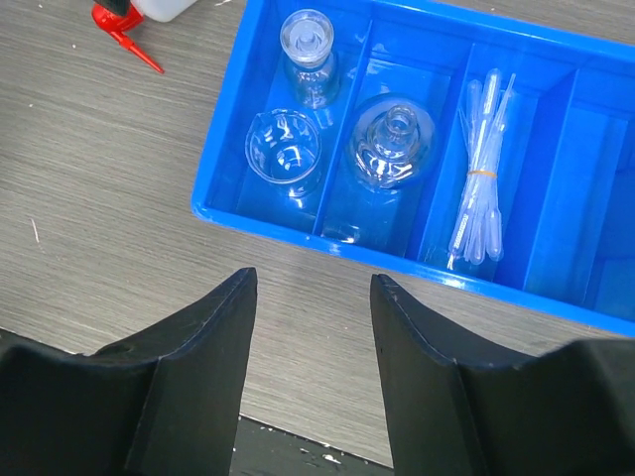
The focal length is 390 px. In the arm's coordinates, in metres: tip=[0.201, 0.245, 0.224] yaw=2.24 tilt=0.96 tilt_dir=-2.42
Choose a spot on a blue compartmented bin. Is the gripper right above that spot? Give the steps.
Blue compartmented bin: pixel (568, 159)
Going straight down, the gripper lands at: (334, 277)
Error right in the image ≈ 0.213 m
Error up in the image ≈ 0.108 m
Image right, in the arm's axes = (cos(yaw), sin(yaw)) = (cos(2.24), sin(2.24)) = (-0.620, 0.784)
Image up, in the arm's axes = (-sin(yaw), cos(yaw)) = (-0.784, -0.620)
Move = error right × image right + error up × image up = 0.213 × (-0.620, 0.784) + 0.108 × (-0.784, -0.620) = (-0.217, 0.100) m
Goal = tip + move = (0.201, 0.245) + (-0.217, 0.100) = (-0.016, 0.345) m
Distance to move = √((-0.217)² + 0.100²) = 0.239 m
Lined up (within 0.02 m)? 0.239 ≥ 0.02, so no
